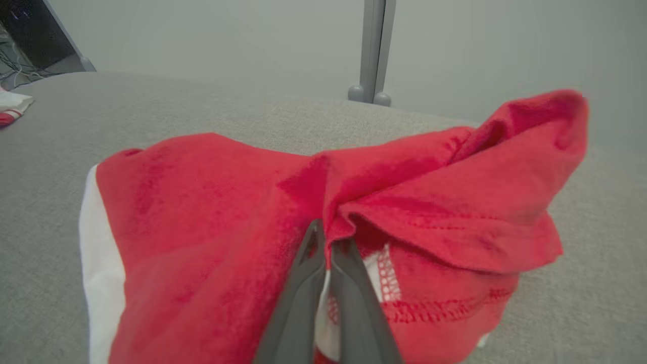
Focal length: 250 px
Please report how much more distance separates the camera from the point at (x=145, y=107) than from the point at (x=520, y=141). Round it.
19 centimetres
camera to the point at (x=590, y=90) distance pls
Round it.
41 centimetres
Estimate the real-world distance between the point at (x=113, y=255) and the point at (x=520, y=141). Round it.
19 centimetres
what depth is the point at (x=502, y=152) at
Round it.
9 centimetres
Which one's nearer, the point at (x=457, y=68) or the point at (x=113, y=255)?
The point at (x=113, y=255)
what's the real distance the point at (x=457, y=68) to the point at (x=502, y=152)
Round it.
49 centimetres
Depth estimate for the point at (x=377, y=102), please. Round it.
57 centimetres
